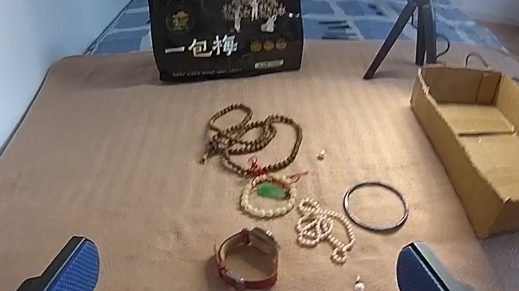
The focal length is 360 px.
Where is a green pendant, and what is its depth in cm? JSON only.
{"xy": [271, 190], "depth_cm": 38.4}
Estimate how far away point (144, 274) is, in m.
0.309
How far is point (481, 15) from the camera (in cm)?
163.8
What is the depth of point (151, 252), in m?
0.328
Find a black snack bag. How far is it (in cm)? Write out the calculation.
Location: (227, 29)
Endpoints: (150, 37), (302, 22)
Size in the image = √((302 − 150)² + (37 − 22)²) = 153 px
Real size ≈ 23.5 cm
Distance = focal length × real size ÷ size in the image = 360 × 23.5 ÷ 153 = 55.3 cm
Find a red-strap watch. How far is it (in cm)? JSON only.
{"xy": [249, 265], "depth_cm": 31.4}
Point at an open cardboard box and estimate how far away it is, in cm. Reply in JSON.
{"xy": [500, 146], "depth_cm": 40.1}
